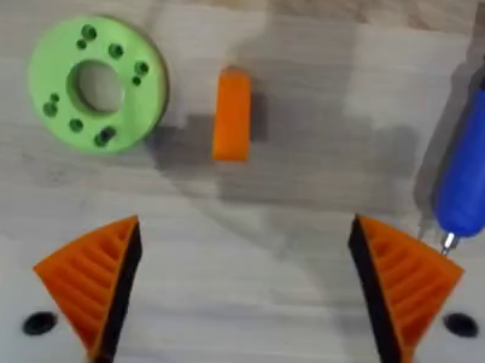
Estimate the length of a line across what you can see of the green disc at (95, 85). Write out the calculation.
Real size ~ 9.1 cm
Opposite edges: (29, 85), (167, 85)
Size in the image = 167 - 29 = 138 px
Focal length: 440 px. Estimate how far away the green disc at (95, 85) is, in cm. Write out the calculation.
Distance from the camera = focal length * real size / size in the image = 440 * 9.1 / 138 = 29.0 cm
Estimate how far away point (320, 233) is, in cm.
35.8
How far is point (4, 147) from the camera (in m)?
0.33
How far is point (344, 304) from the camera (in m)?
0.38
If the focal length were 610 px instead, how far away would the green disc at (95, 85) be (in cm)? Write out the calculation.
Distance from the camera = focal length * real size / size in the image = 610 * 9.1 / 138 = 40.2 cm
